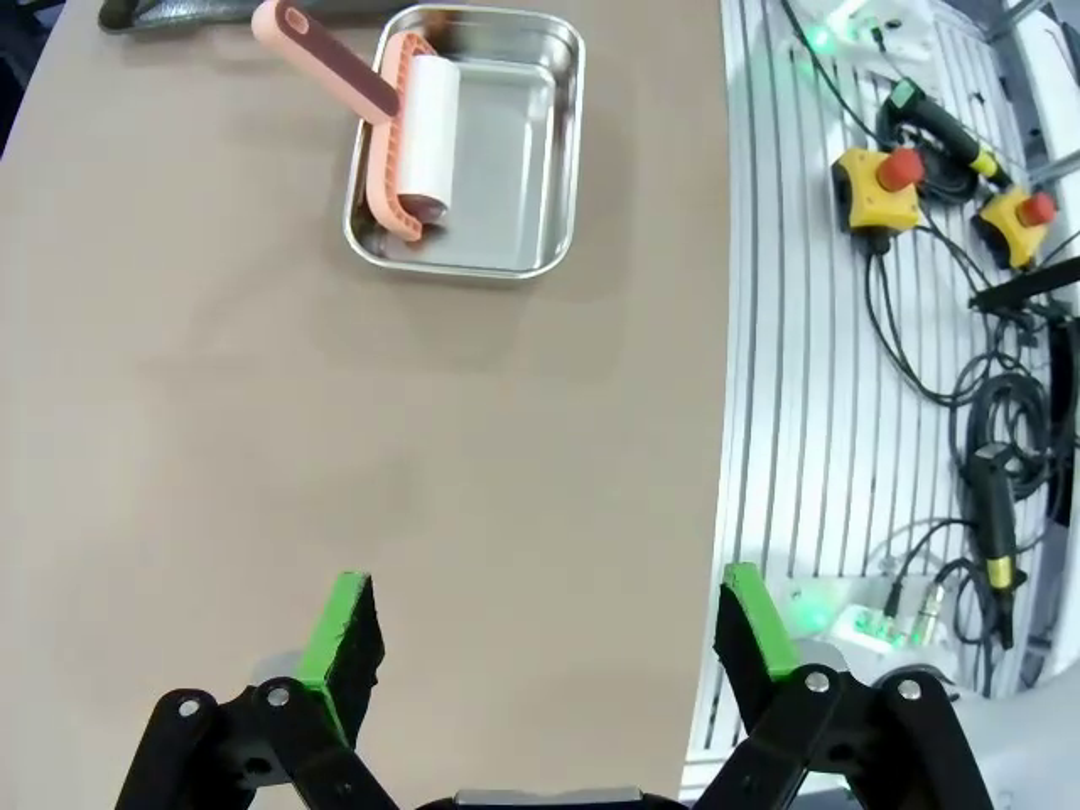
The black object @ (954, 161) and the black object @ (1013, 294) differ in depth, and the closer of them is the black object @ (1013, 294).
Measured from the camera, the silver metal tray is 38 cm away.
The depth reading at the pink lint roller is 33 cm.
